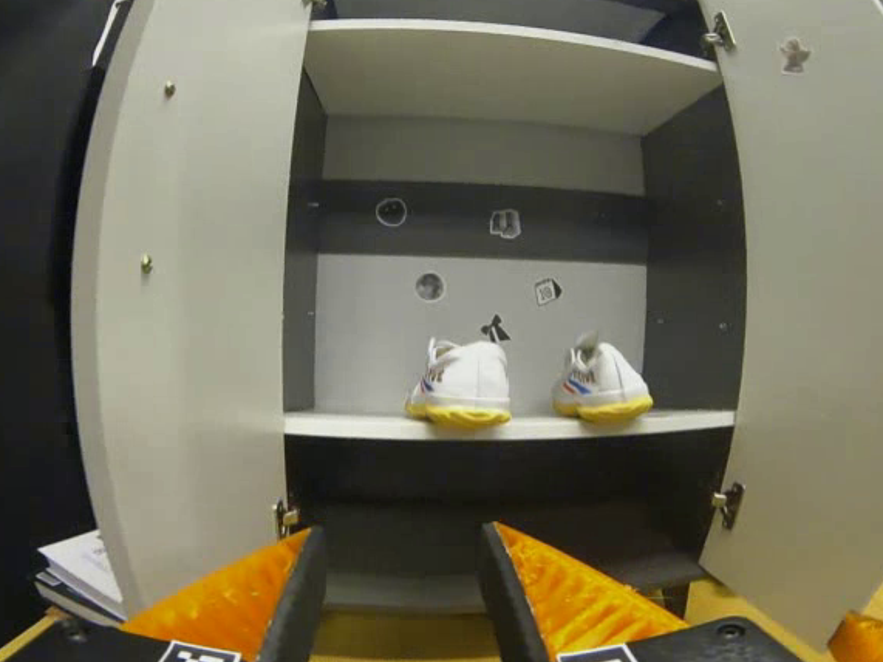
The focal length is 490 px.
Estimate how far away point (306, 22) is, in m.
0.386
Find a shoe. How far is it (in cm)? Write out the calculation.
Pixel: (456, 398)
Opposite edges: (418, 382), (508, 385)
Apparent span = √((508 − 418)² + (385 − 382)²) = 90 px
Physical span ≈ 6.9 cm
Distance = focal length × physical span ÷ apparent span = 490 × 6.9 ÷ 90 = 37.6 cm
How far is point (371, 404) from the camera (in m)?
0.672
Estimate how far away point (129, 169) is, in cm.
17.0
